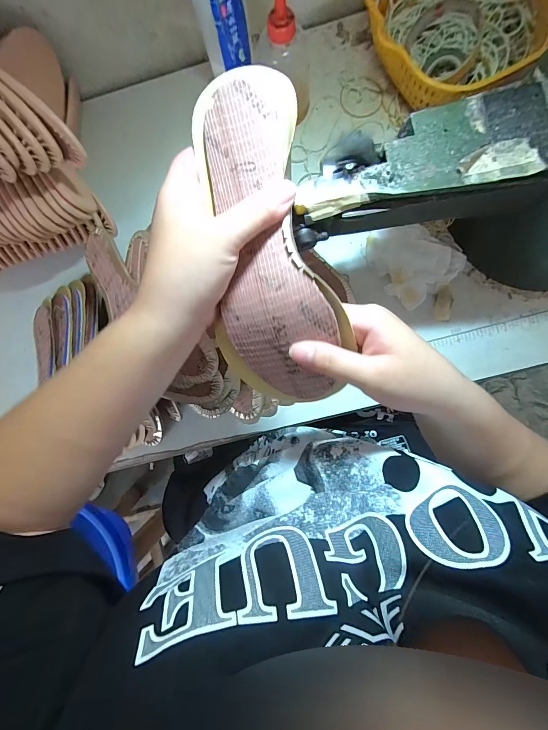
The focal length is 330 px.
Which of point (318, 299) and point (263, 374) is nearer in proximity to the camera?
point (318, 299)

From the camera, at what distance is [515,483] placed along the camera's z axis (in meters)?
0.284

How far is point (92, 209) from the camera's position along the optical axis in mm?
372

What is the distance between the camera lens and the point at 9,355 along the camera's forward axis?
1.645 ft

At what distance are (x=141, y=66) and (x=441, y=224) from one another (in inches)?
17.97

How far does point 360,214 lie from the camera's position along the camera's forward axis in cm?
27.4

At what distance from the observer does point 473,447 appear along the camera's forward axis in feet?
0.894

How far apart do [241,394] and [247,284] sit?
21.3cm

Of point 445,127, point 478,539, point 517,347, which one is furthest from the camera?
point 517,347

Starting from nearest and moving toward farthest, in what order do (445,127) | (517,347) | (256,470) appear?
(445,127) < (256,470) < (517,347)

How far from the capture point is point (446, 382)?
0.229 m

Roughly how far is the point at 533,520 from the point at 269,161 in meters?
0.285

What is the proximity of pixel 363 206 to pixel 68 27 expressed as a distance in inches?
16.75

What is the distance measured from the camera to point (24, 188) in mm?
338

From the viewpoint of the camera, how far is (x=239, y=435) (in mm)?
444

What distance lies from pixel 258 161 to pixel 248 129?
2.0 cm

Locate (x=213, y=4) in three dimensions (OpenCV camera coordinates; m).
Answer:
(-0.062, -0.366, 0.337)

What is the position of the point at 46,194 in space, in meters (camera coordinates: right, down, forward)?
(-0.236, -0.177, 0.344)

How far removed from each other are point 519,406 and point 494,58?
104.7cm

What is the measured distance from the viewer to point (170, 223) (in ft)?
0.670

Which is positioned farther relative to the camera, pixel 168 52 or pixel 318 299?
pixel 168 52

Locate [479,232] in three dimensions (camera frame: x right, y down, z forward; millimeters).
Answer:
(251, -162, 405)

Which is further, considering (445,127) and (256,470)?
(256,470)
